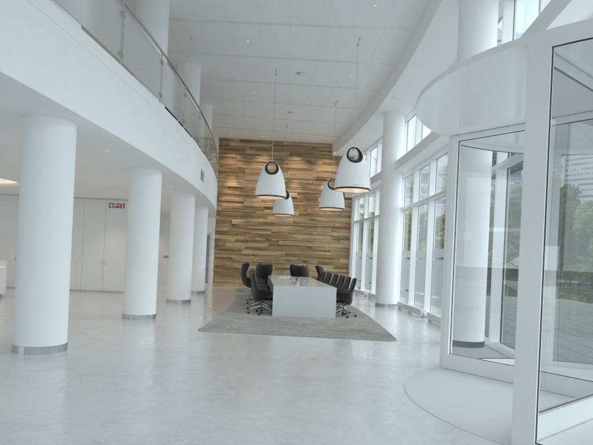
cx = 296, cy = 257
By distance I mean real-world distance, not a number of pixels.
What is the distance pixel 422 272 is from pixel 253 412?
10.9 metres

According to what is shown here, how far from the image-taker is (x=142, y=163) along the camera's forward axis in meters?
10.00

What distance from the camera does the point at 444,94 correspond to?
5.26 meters

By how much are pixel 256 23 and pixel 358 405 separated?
9.68 meters

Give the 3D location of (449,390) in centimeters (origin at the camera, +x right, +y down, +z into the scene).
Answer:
(169, 146, 568)

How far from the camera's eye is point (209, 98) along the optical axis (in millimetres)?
17501

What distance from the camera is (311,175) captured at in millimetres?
23395

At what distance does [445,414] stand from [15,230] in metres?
16.3

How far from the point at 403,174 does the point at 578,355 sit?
1334 cm

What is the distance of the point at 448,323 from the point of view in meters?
6.85

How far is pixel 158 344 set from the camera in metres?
7.74

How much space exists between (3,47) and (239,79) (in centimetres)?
1094

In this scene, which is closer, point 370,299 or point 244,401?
point 244,401

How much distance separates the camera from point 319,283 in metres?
14.3

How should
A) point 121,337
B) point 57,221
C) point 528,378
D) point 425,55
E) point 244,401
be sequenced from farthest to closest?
1. point 425,55
2. point 121,337
3. point 57,221
4. point 244,401
5. point 528,378

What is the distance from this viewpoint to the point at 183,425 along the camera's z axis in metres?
4.15

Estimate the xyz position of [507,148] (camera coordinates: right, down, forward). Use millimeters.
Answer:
(2599, -1351, 6340)

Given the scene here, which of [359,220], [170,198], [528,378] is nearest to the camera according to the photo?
[528,378]

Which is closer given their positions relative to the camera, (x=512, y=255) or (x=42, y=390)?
(x=42, y=390)

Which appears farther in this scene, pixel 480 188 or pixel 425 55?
pixel 425 55

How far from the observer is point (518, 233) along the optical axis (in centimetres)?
620

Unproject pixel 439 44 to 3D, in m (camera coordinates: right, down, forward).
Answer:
(3.09, -4.62, 11.13)

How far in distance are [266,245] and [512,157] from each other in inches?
690
